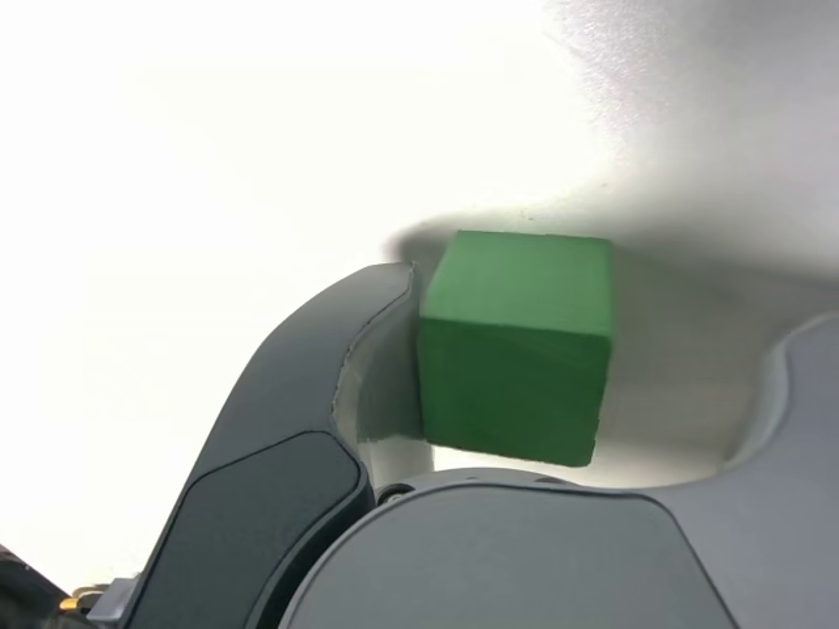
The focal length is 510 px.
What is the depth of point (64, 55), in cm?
13.8
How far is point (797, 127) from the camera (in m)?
0.10
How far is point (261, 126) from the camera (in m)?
0.14
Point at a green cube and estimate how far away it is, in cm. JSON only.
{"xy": [517, 320], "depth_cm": 10.2}
